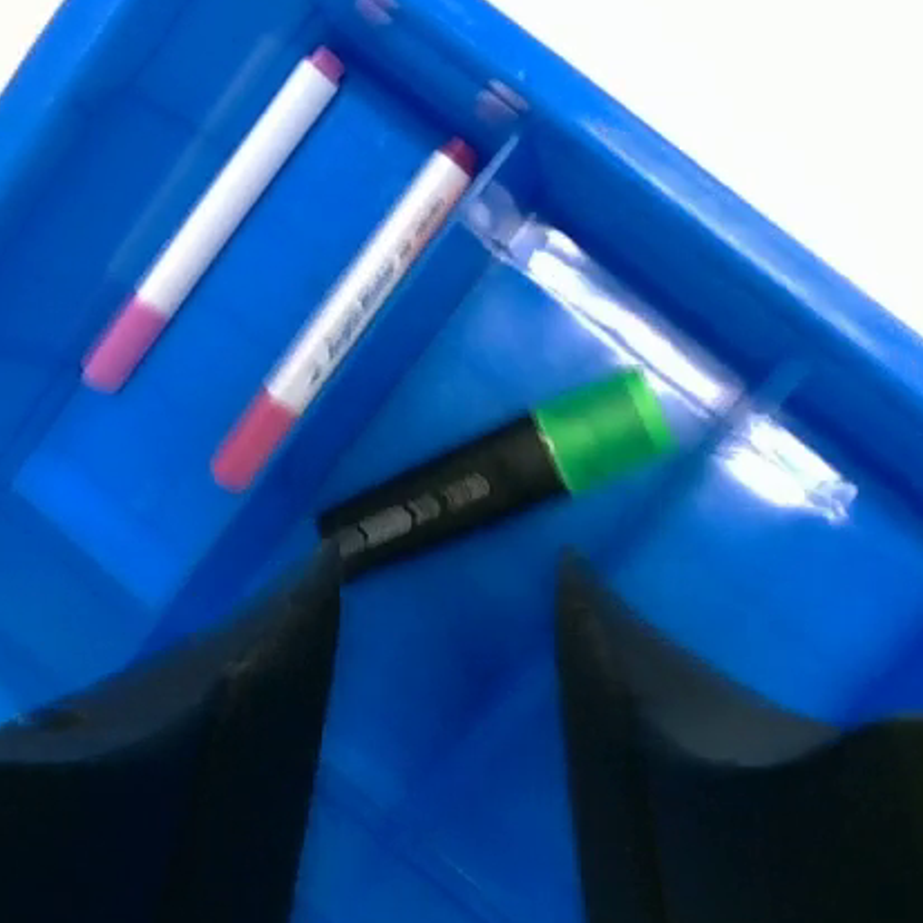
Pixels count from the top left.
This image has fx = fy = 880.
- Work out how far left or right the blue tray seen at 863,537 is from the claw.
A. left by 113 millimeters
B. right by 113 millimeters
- B
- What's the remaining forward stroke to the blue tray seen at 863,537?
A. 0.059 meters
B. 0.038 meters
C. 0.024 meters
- A
